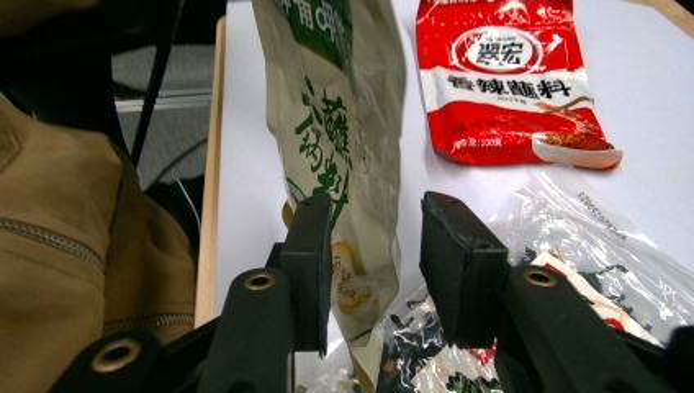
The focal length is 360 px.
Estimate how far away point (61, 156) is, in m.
0.22
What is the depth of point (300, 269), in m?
0.07
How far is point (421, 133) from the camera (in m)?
0.30
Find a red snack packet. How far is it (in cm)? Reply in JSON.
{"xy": [506, 90], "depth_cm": 32.2}
